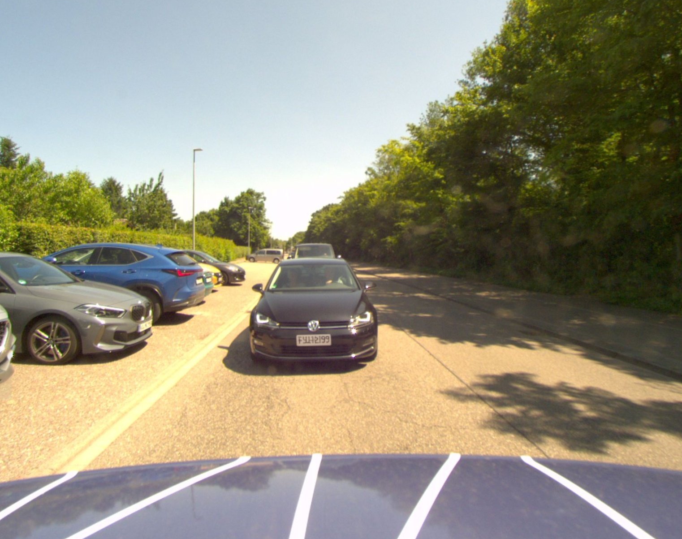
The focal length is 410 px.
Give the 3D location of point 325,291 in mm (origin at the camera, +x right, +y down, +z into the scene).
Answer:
(-311, 376, 7336)

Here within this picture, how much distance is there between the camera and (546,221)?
64.1 feet

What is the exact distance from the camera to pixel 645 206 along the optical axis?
11639 millimetres

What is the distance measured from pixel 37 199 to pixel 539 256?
2039cm

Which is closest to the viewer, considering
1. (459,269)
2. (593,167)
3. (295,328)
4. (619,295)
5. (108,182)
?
(295,328)

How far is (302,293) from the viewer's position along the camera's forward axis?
7266 millimetres

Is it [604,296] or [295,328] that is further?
[604,296]

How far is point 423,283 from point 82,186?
55.2ft

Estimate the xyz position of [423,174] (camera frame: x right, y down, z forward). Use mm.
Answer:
(6140, -7283, 31061)

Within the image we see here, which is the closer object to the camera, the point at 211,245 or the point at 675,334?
the point at 675,334

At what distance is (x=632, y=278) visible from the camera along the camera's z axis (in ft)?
45.5

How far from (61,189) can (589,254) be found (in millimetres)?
19521

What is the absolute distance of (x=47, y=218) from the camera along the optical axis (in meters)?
15.2

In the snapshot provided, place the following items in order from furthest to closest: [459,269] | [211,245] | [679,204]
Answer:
[211,245]
[459,269]
[679,204]

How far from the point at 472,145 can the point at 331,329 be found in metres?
16.9

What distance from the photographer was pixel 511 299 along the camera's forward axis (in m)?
15.1

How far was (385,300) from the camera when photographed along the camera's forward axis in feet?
47.0

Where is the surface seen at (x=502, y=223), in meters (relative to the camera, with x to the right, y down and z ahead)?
(8.46, -2.47, 21.95)

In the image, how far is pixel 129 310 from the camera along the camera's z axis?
19.5ft

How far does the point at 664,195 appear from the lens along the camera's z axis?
1200 cm

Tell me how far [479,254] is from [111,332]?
23317 millimetres

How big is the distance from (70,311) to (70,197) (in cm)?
1483

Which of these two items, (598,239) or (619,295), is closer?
(619,295)
